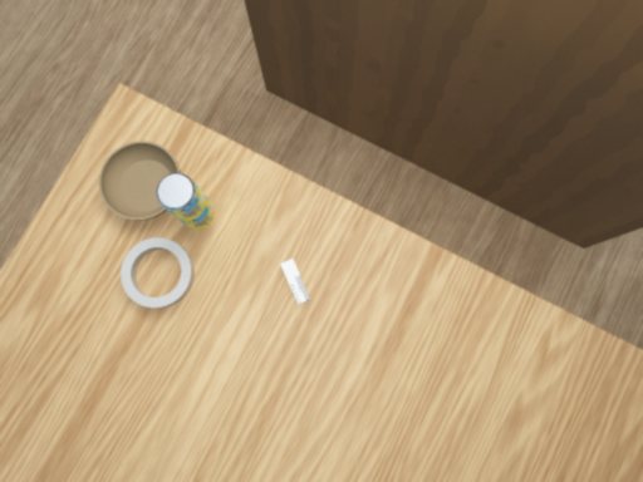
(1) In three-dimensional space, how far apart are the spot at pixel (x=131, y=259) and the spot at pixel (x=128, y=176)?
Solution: 13.8 cm.
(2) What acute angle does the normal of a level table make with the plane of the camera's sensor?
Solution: 80°.
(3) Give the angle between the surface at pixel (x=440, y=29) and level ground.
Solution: 90°.
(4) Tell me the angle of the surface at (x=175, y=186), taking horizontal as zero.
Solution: 0°.
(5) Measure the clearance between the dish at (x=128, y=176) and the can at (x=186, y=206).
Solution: 0.6 cm.
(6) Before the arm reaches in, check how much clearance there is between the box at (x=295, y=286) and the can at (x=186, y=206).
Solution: 12.7 cm.
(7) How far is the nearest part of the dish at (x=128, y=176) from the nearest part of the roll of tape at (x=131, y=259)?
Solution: 2.9 cm.
